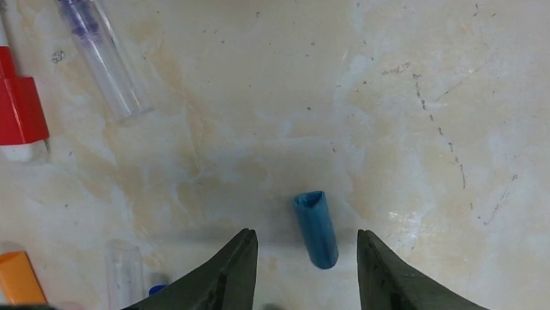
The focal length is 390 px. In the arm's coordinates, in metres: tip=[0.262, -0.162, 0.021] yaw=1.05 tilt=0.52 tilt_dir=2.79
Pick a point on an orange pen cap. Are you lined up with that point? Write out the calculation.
Orange pen cap: at (12, 267)
Spot straight below the gripper: (307, 236)
Offset right in the image ~ -0.126 m
Offset up in the image ~ -0.019 m
Image right, in the arm's axes = (cos(yaw), sin(yaw)) = (cos(1.05), sin(1.05)) = (0.498, 0.867)
Image up, in the arm's axes = (-sin(yaw), cos(yaw)) = (-0.867, 0.498)
Move = offset right * image right + offset up * image up = -0.126 * (0.498, 0.867) + (-0.019) * (-0.867, 0.498) = (-0.046, -0.119) m
Goal = tip + move = (0.262, -0.162) + (-0.046, -0.119) = (0.216, -0.281) m
Distance to move = sqrt((-0.046)**2 + (-0.119)**2) = 0.128 m
Lined up (within 0.02 m)? 0.128 >= 0.02, so no
